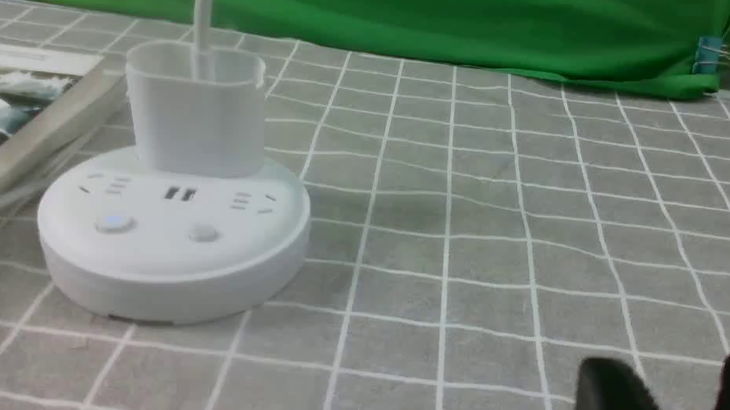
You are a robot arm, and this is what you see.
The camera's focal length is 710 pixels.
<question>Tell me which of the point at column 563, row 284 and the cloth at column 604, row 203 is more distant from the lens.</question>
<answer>The cloth at column 604, row 203.</answer>
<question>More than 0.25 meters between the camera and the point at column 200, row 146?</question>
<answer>Yes.</answer>
